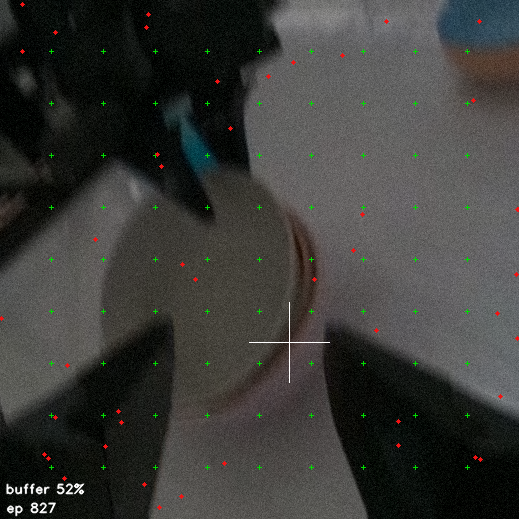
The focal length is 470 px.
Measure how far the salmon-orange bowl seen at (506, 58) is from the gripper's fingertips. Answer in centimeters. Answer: 41.0 cm
